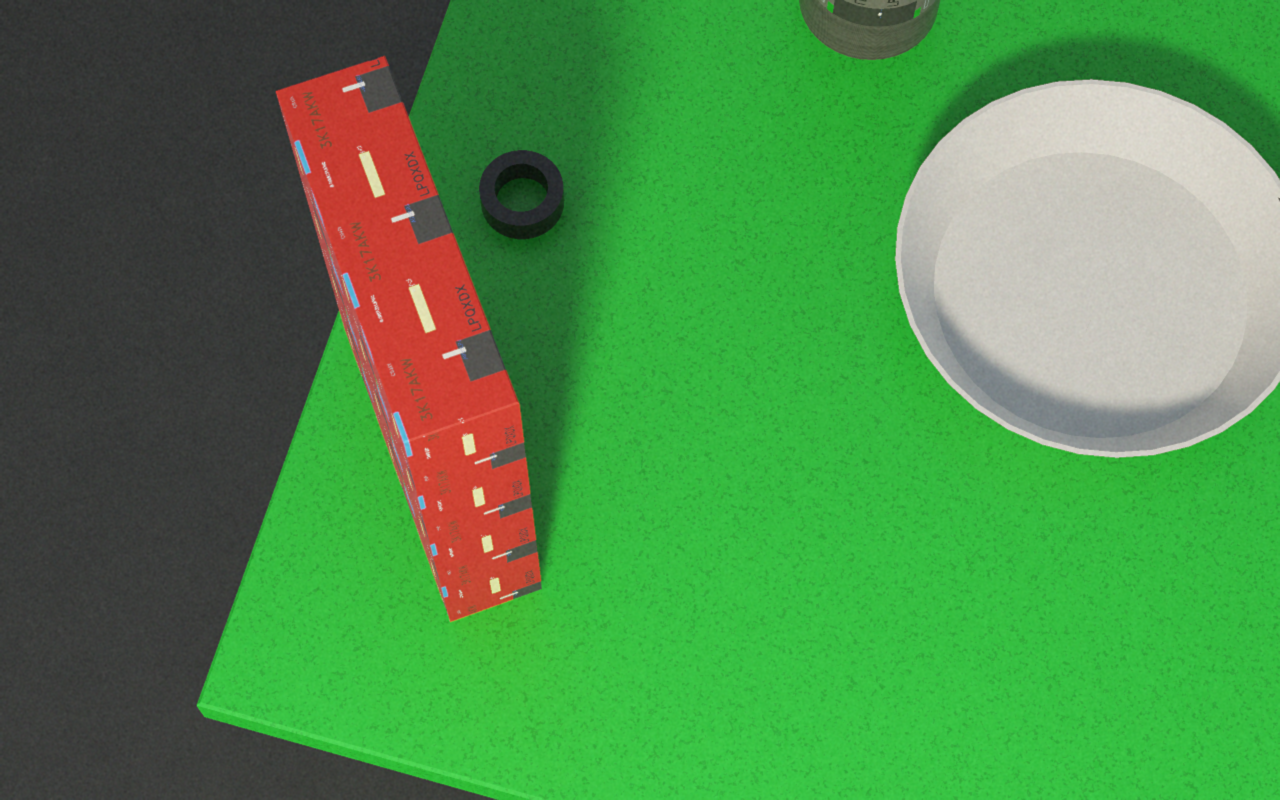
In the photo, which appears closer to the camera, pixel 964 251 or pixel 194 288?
pixel 964 251

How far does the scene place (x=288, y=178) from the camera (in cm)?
239.0

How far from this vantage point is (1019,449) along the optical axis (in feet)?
4.409

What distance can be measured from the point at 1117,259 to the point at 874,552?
23.7 centimetres

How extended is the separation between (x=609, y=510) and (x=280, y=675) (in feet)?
0.680

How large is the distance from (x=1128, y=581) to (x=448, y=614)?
38.4 cm

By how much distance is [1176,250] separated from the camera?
4.550ft

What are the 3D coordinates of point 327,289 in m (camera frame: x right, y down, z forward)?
(-0.316, -0.112, 2.344)

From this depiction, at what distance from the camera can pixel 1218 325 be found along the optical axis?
4.491 ft

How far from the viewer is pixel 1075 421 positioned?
1346mm

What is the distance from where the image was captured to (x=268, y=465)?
227.4 cm

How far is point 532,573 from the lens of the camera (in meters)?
1.279

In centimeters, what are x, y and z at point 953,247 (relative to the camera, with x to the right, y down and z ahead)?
(18.7, -9.1, 138.7)

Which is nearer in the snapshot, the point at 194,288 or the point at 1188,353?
the point at 1188,353

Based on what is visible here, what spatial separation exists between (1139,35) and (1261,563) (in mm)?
347

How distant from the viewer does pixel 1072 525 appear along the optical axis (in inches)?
52.24

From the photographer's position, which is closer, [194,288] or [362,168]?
[362,168]
